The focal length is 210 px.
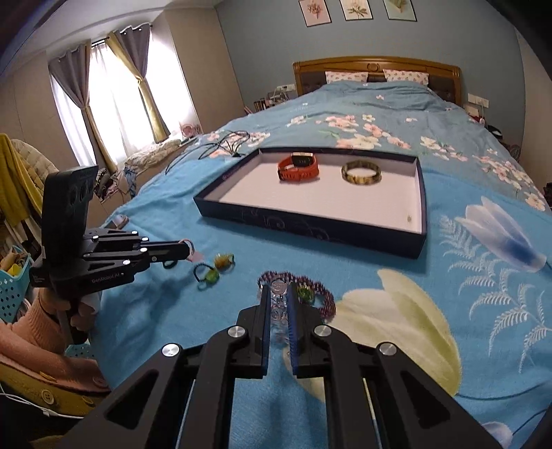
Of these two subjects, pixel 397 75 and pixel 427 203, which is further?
pixel 397 75

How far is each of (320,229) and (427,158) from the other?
1.610 feet

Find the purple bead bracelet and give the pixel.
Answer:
[321,291]

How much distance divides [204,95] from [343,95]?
5.582 feet

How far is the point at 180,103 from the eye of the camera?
6.716 feet

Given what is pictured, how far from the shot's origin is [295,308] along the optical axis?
0.318ft

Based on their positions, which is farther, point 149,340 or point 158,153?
point 158,153

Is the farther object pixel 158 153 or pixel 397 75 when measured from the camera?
pixel 158 153

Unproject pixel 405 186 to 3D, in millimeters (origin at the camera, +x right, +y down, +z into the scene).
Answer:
(184, -76, 257)

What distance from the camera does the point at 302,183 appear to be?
12.29 inches

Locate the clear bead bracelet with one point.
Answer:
(278, 288)

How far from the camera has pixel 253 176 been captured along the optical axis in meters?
0.37

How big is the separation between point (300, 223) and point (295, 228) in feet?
0.04

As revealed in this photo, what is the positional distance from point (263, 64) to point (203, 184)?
8.667 feet

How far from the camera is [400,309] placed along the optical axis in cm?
14.2

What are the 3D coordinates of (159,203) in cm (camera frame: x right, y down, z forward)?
(-23.9, -7.3, 38.1)

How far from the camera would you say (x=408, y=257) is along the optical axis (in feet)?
0.57

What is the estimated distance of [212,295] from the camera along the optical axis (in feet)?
0.65

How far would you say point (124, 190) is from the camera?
1.66m
